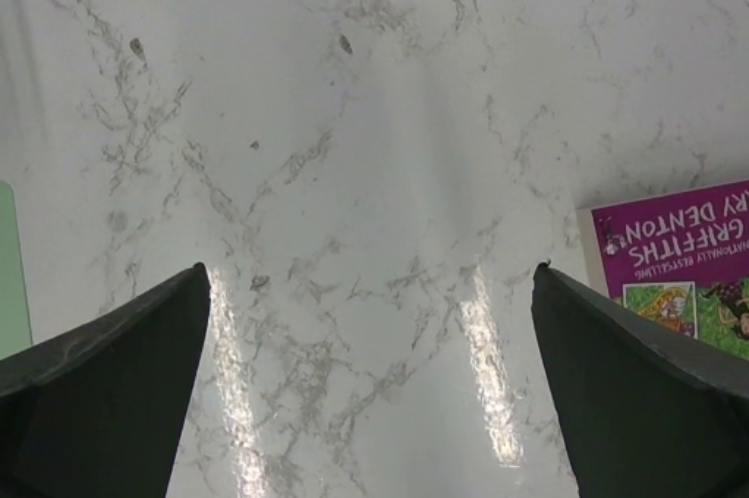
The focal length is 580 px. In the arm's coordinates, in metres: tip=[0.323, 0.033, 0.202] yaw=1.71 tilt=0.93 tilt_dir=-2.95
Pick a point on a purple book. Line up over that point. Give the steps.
Purple book: pixel (735, 265)
Where the gripper would land: (397, 256)
Offset right in the picture ≈ 0.179 m
Offset up in the picture ≈ -0.006 m
Picture right, in the arm's axes = (cos(yaw), sin(yaw)) = (cos(1.71), sin(1.71)) = (-0.139, 0.990)
Picture up, in the arm's axes = (-sin(yaw), cos(yaw)) = (-0.990, -0.139)
Move = offset right × picture right + offset up × picture up = 0.179 × (-0.139, 0.990) + (-0.006) × (-0.990, -0.139) = (-0.019, 0.178) m
Target = tip + move = (0.323, 0.033) + (-0.019, 0.178) = (0.304, 0.211) m
Distance to move = √((-0.019)² + 0.178²) = 0.179 m
Lined up to begin with (within 0.02 m)? 0.179 ≥ 0.02, so no
